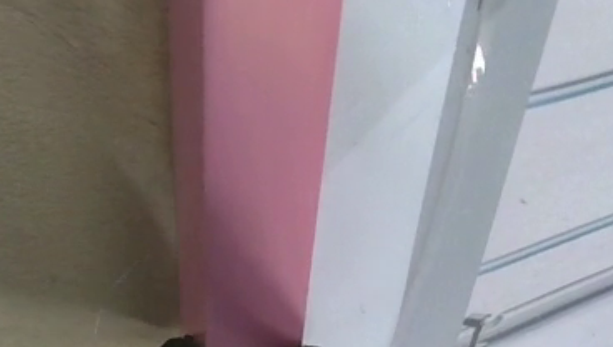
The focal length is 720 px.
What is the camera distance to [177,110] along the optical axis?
0.119 metres

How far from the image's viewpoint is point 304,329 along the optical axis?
0.461ft

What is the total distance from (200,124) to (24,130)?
3.0 centimetres

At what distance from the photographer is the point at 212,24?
10.0 cm

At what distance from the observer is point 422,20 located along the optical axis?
0.409ft

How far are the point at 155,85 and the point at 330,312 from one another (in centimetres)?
6.5

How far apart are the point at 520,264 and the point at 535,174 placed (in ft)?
0.088

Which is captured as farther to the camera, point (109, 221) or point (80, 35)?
point (109, 221)

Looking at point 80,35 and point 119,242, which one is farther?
point 119,242

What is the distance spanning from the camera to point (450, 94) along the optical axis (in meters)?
0.136

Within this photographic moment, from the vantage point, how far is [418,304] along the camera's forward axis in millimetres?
166

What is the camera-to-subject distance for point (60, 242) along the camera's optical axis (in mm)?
129

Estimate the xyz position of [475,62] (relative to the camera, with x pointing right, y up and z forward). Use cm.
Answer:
(3.1, 2.0, 13.4)

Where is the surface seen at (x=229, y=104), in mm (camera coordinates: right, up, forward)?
(-12, 10, 107)

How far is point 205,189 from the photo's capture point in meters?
0.114

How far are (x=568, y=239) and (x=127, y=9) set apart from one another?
0.389ft

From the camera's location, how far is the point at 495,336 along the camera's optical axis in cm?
18.6

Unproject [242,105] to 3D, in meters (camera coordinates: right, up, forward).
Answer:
(-0.010, 0.010, 0.108)

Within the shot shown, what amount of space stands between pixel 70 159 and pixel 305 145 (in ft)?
0.131

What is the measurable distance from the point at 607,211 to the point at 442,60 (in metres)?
0.071
